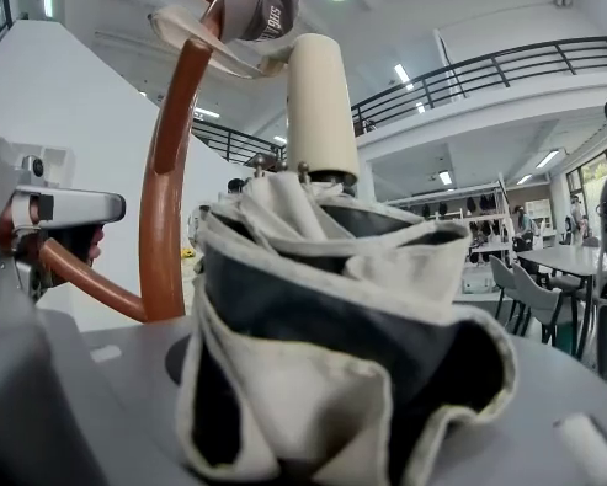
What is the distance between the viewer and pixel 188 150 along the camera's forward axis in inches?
80.95

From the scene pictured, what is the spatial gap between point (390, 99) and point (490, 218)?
2648mm

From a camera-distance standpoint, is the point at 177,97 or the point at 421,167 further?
the point at 421,167

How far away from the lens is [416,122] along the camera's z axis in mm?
2125

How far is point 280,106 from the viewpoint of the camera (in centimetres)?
482.2

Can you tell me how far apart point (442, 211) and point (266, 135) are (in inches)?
237.22

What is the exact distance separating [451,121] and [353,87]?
293.3 centimetres

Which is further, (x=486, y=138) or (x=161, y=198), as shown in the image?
(x=486, y=138)

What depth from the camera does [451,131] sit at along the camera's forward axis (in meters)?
1.81

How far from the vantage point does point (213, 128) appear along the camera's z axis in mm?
3977

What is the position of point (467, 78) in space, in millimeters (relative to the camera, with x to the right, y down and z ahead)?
(2528, -2536, 1549)

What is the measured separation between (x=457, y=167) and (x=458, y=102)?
1.44 meters

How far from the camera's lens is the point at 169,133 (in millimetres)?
102

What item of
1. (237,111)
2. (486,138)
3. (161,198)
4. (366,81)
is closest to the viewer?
(161,198)

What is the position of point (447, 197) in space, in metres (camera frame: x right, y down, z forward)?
(2.284, -0.675, 2.385)

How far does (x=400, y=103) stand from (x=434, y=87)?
0.65 m

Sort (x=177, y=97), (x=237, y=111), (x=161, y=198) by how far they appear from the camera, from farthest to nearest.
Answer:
(x=237, y=111)
(x=161, y=198)
(x=177, y=97)

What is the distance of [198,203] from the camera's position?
2168 millimetres

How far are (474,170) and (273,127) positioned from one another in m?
5.91

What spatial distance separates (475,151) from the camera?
2.04 metres

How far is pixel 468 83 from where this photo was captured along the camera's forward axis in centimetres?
156.2

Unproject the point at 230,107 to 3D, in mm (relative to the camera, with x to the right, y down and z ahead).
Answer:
(-2529, -4346, 5056)

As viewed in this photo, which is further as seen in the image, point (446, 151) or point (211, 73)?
point (211, 73)
